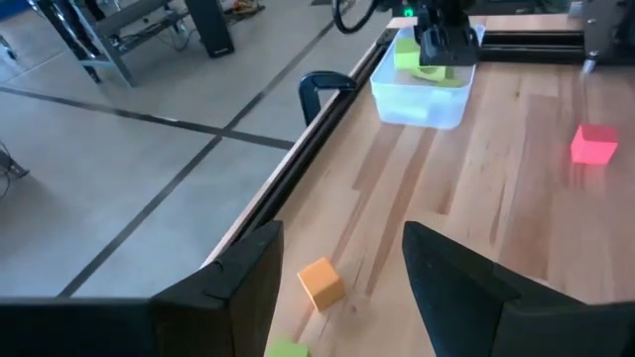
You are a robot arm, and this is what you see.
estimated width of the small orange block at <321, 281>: 3 cm
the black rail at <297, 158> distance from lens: 43 cm
